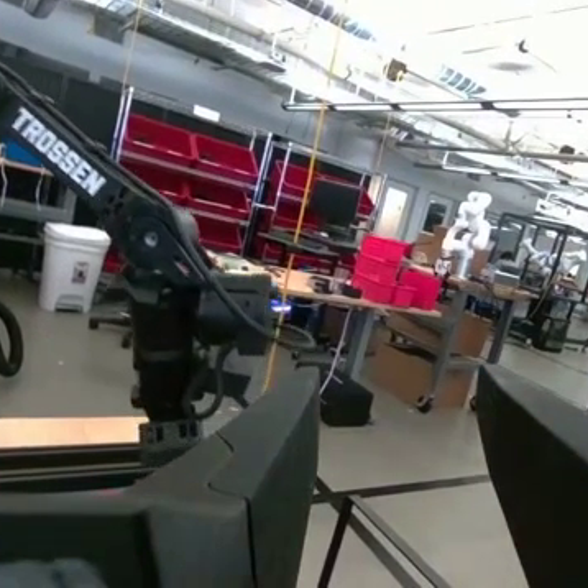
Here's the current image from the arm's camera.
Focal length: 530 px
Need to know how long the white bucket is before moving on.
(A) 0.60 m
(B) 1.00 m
(A)
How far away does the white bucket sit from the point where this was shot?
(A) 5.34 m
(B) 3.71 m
(B)
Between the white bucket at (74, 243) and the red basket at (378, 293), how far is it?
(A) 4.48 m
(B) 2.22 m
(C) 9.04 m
(B)
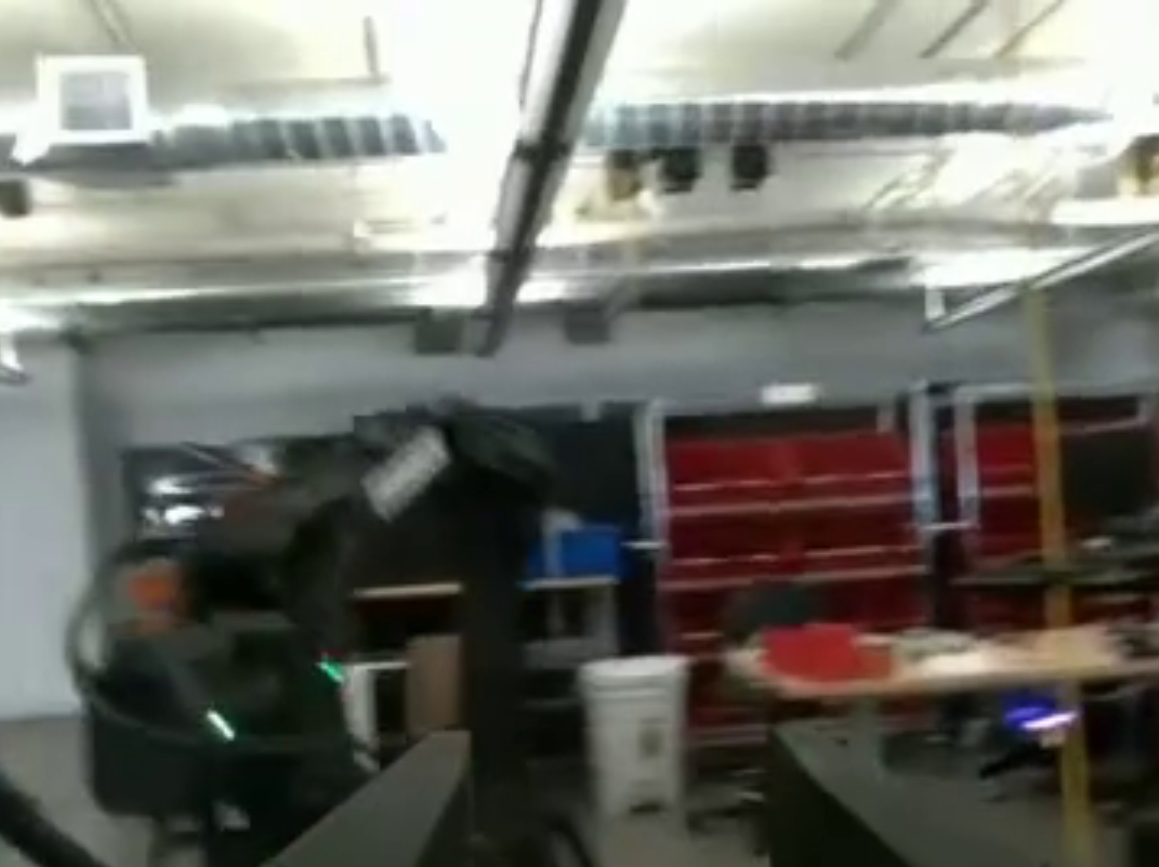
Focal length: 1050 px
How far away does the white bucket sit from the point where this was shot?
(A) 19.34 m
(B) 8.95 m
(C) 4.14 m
(C)
